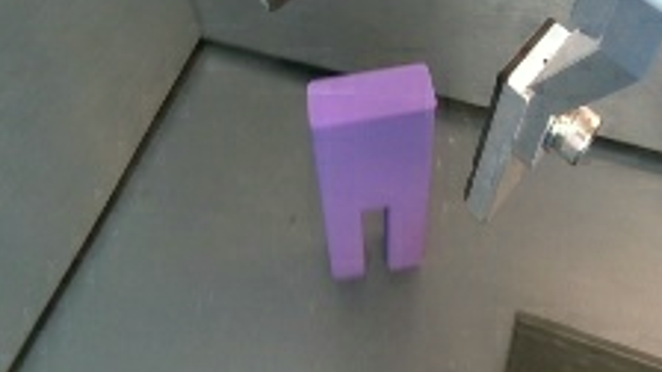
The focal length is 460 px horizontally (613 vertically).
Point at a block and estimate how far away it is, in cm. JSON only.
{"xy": [373, 131], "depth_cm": 19.4}
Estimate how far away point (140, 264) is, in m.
0.28
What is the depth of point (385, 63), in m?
0.33
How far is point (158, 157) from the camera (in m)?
0.32
